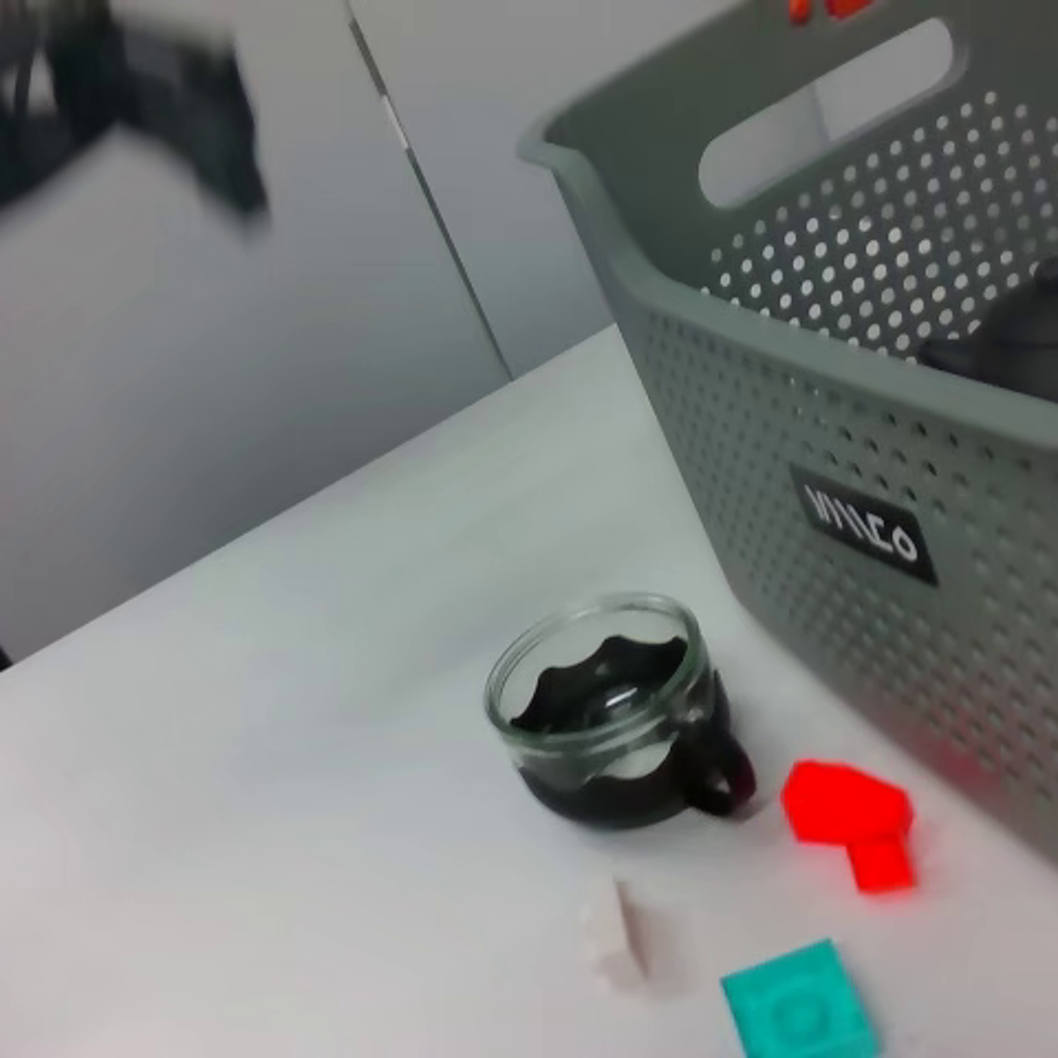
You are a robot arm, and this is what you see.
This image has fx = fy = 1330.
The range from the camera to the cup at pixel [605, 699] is 0.465 meters.
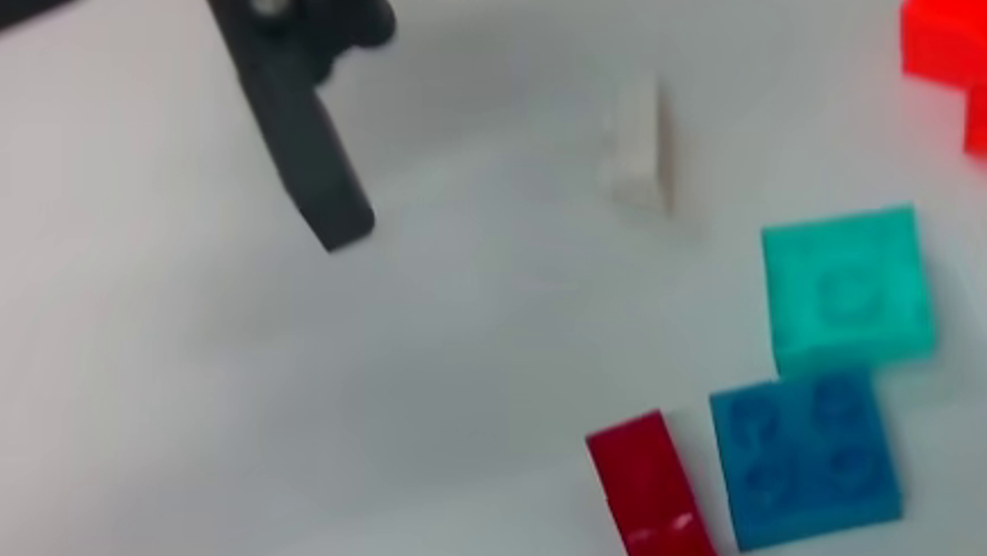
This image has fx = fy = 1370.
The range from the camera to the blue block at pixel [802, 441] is 0.262 meters.
